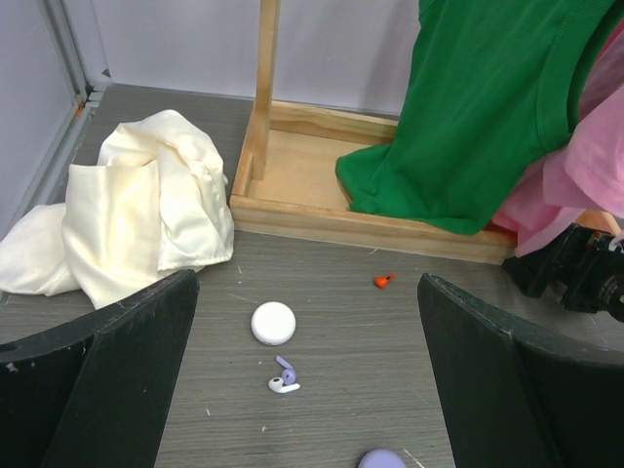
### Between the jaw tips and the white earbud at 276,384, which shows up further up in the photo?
In the photo, the jaw tips appear further up.

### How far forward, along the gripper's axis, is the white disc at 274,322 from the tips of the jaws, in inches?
Around 4 inches to go.

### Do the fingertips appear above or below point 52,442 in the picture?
The fingertips appear above point 52,442 in the picture.

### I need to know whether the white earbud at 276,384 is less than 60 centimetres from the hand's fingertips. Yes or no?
Yes.

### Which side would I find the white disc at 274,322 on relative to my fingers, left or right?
Left, as far as I can tell.

